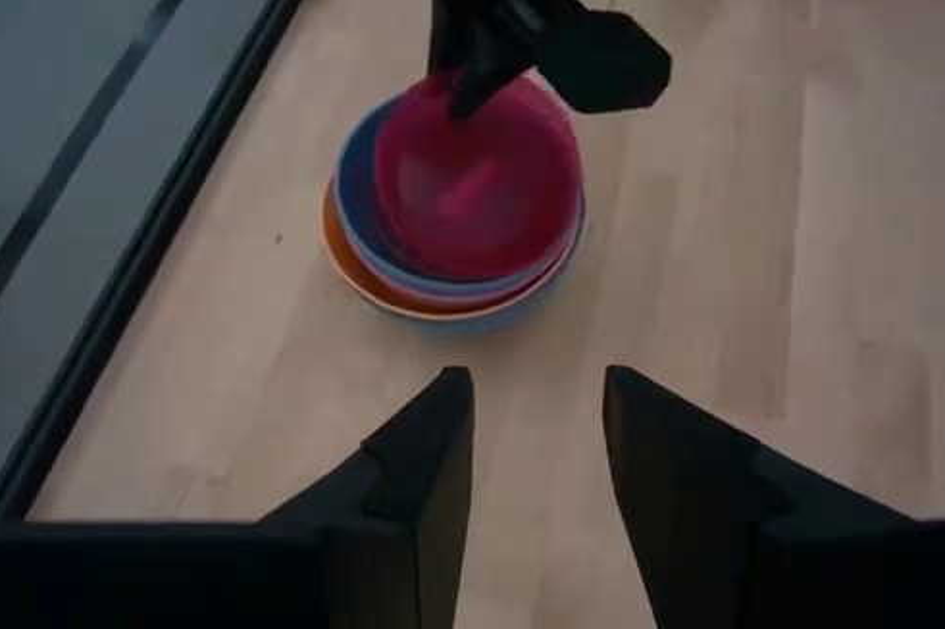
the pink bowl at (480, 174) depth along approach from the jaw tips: 29 cm
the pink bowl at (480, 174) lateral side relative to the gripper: left
